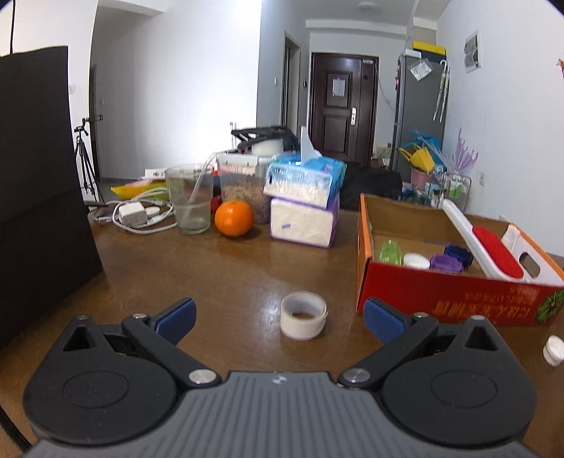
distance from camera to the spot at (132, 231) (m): 0.42
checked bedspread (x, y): no checked bedspread in this image
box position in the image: (454, 299)
